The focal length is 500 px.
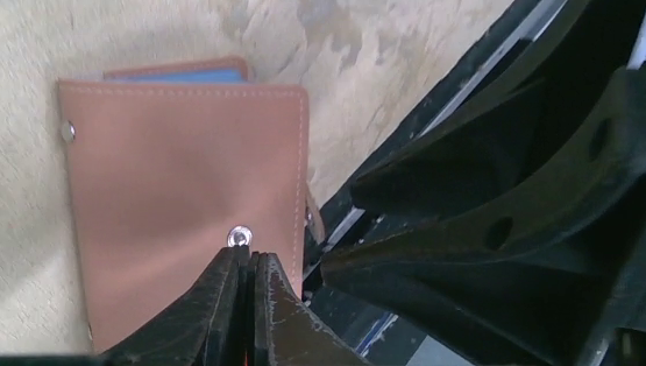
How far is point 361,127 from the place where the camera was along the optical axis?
0.858 ft

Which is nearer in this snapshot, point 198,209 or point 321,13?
point 198,209

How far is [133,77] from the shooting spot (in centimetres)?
16.3

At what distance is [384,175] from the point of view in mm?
189

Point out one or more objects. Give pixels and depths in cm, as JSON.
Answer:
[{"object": "wallet", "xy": [184, 196], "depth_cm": 16.2}]

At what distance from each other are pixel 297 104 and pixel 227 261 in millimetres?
57

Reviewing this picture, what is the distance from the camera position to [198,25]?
0.18 meters

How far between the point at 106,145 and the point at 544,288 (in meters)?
0.13

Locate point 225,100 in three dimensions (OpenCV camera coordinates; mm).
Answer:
(-31, -26, 155)

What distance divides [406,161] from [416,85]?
12.2cm

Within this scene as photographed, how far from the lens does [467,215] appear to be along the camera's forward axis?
0.428 ft

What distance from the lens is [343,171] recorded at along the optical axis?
0.26m

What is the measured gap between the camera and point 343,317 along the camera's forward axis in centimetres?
28.1

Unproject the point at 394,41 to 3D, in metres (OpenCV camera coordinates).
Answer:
(0.036, -0.074, 0.265)

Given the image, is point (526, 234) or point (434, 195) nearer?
point (526, 234)

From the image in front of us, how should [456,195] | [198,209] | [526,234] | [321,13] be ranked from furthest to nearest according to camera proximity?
[321,13]
[456,195]
[198,209]
[526,234]

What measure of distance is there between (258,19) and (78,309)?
5.07 inches

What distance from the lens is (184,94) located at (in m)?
0.15
